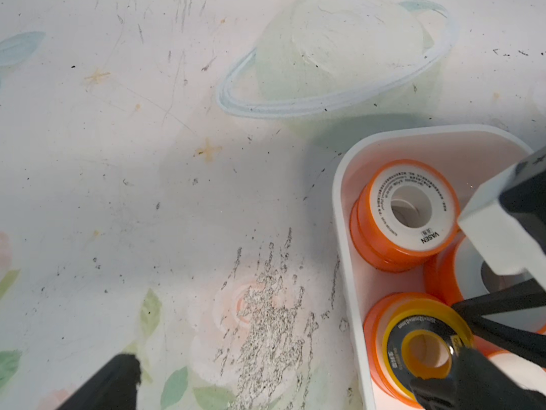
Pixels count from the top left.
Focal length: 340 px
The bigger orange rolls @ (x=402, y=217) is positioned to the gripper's right.
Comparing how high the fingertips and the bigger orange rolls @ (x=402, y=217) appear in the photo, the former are lower.
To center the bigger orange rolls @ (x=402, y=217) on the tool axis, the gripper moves 0.087 m to the right and 0.074 m down.
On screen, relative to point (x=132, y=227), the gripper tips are lower.
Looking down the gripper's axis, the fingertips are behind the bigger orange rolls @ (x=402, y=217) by 0.163 m.
